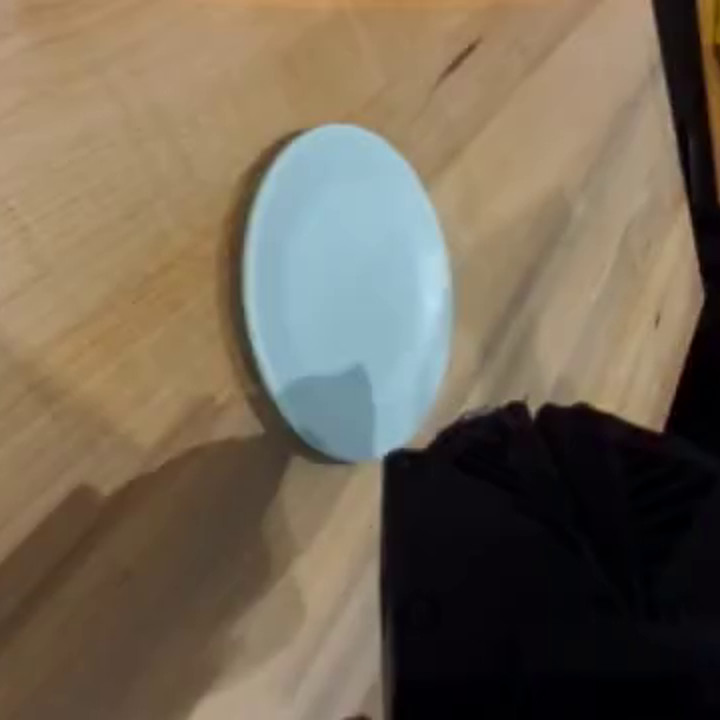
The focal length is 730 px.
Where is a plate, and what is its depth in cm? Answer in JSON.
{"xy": [347, 277], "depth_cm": 24.6}
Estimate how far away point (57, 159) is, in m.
0.169
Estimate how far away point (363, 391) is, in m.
0.252
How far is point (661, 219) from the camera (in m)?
0.585
